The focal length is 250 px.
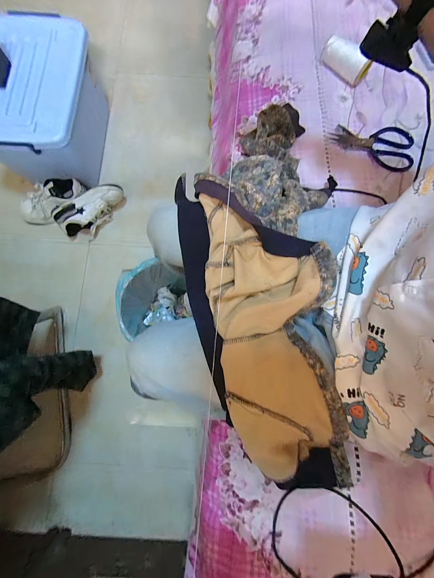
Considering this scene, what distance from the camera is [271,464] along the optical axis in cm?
38.1

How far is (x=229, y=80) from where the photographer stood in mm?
671

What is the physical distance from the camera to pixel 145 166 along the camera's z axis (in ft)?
3.552

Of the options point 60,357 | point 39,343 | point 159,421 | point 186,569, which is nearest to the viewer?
point 186,569

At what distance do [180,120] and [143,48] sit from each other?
0.466 m

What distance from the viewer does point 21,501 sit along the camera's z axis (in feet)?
2.615

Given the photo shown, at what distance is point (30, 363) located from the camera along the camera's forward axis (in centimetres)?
51.9

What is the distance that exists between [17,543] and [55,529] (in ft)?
0.312

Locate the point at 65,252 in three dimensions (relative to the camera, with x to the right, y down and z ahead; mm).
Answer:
(-581, -137, 944)

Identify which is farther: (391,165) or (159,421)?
(159,421)

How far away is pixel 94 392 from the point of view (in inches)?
36.18

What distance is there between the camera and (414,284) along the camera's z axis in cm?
26.7

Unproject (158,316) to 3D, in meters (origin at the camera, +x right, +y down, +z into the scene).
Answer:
(-0.196, 0.093, 0.820)

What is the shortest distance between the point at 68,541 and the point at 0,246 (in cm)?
103.3

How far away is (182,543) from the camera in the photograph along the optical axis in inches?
29.54

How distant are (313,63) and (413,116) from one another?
267 millimetres

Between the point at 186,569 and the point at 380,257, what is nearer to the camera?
the point at 380,257

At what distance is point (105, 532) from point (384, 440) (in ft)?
2.957

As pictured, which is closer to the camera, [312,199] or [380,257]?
[380,257]

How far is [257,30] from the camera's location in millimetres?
639

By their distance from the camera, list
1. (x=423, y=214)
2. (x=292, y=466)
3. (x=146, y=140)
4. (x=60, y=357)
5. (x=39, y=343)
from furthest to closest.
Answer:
1. (x=146, y=140)
2. (x=39, y=343)
3. (x=60, y=357)
4. (x=292, y=466)
5. (x=423, y=214)

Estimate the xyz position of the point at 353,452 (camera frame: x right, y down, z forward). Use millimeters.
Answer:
(232, 279, 423)

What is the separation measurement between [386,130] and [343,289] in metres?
0.470
